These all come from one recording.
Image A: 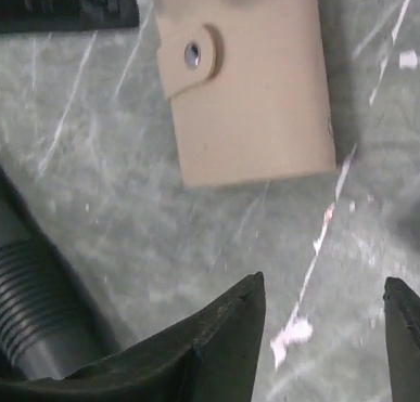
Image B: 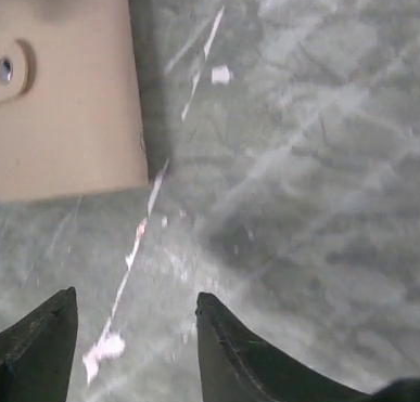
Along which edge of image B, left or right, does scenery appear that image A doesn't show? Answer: right
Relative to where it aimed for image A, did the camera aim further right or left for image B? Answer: right
